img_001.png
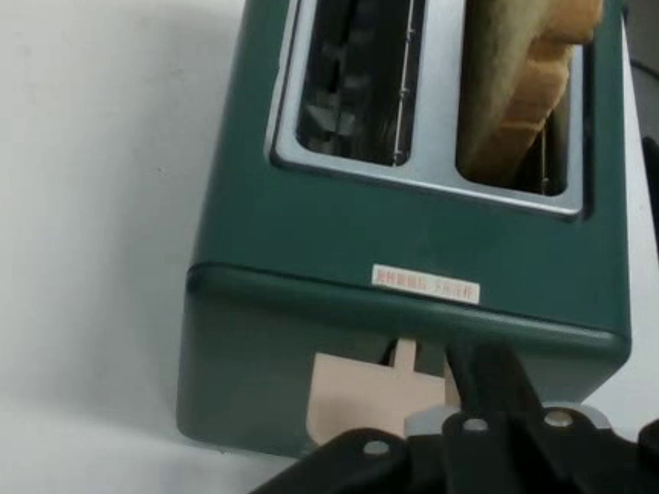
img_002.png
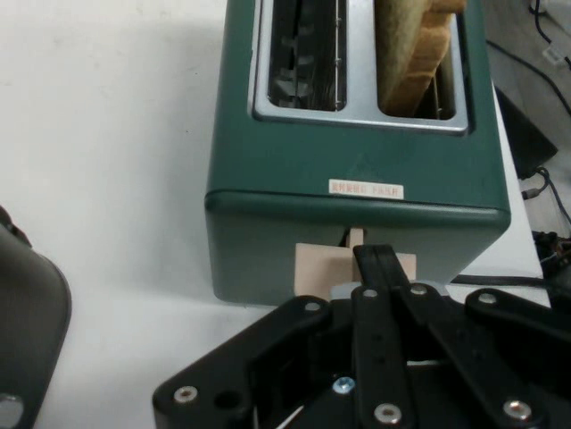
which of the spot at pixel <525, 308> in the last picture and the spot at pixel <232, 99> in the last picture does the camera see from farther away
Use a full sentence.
Looking at the spot at pixel <525, 308> in the last picture and the spot at pixel <232, 99> in the last picture, the one further back is the spot at pixel <232, 99> in the last picture.
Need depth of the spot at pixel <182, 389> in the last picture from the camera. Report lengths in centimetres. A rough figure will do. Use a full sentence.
The spot at pixel <182, 389> in the last picture sits 11 cm from the camera.
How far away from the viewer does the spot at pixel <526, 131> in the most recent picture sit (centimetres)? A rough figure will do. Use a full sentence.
Measured from the camera, the spot at pixel <526, 131> in the most recent picture is 105 cm away.
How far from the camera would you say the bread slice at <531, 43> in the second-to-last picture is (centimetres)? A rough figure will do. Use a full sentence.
Seen from the camera, the bread slice at <531, 43> in the second-to-last picture lies at a depth of 27 cm.
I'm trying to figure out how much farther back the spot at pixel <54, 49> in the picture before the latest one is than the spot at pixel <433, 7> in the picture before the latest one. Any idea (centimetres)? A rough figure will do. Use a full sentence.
The depth offset of the spot at pixel <54, 49> in the picture before the latest one relative to the spot at pixel <433, 7> in the picture before the latest one is 18 cm.
